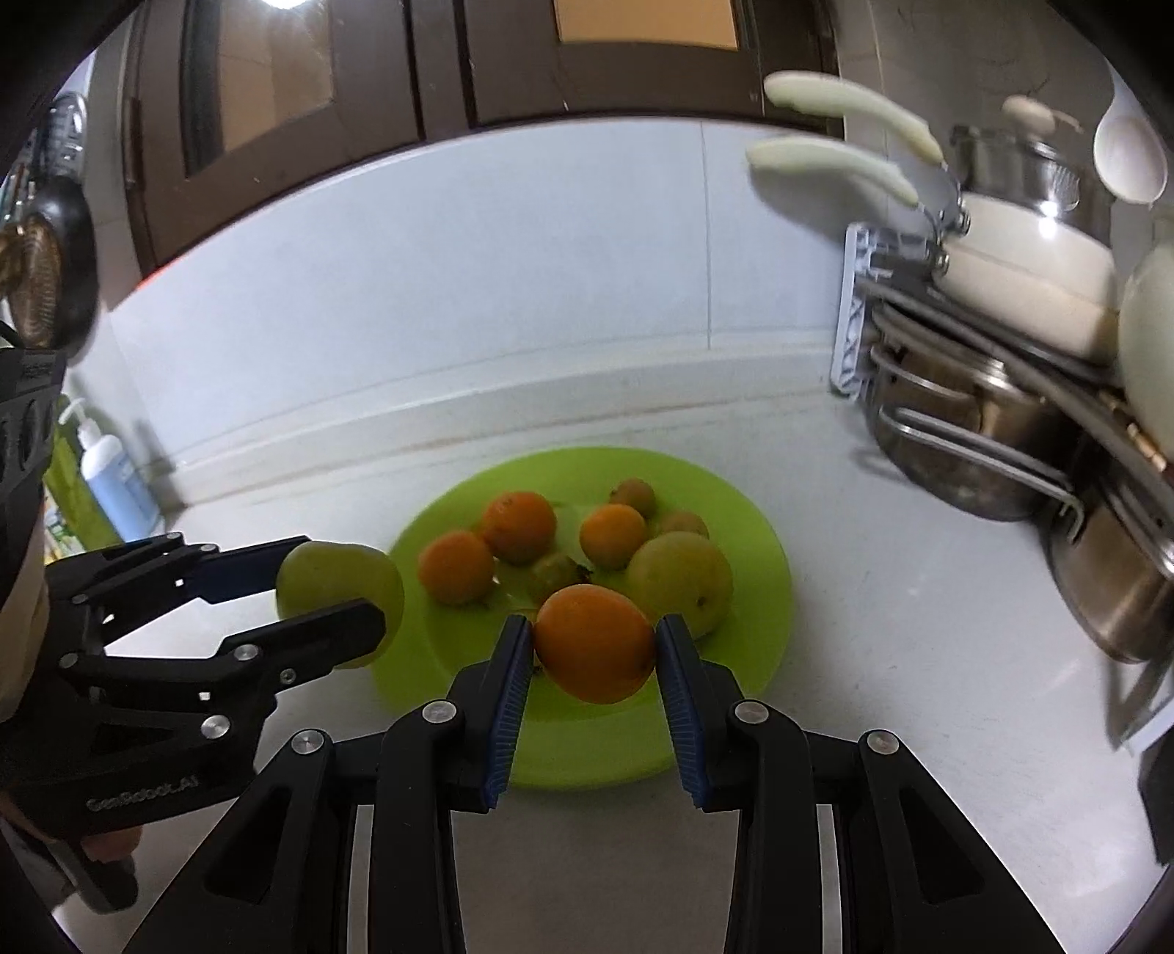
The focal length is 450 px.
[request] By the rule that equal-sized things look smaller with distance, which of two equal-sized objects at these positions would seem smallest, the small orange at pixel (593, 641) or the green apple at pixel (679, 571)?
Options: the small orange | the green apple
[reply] the green apple
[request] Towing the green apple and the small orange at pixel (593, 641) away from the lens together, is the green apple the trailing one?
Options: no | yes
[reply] no
